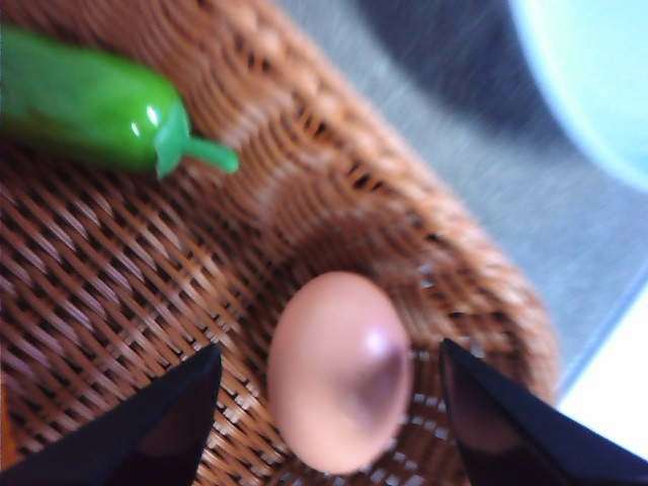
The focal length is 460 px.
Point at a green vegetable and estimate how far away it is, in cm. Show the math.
Position in the image: (90, 106)
Edge pixels: (100, 166), (129, 60)
Span in pixels = √((129 − 100)² + (166 − 60)²) = 110 px
Real span ≈ 3.0 cm
Depth = focal length × real span ÷ span in pixels = 460 × 3.0 ÷ 110 = 12.5 cm
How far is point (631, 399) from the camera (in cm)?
22.0
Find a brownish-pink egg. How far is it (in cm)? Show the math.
Position in the image: (339, 370)
Edge pixels: (267, 373), (413, 373)
Span in pixels = 413 − 267 = 146 px
Real span ≈ 4.5 cm
Depth = focal length × real span ÷ span in pixels = 460 × 4.5 ÷ 146 = 14.2 cm
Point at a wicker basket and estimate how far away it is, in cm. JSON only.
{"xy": [447, 254], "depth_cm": 13.0}
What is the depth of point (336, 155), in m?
0.126
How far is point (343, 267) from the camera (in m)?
0.156
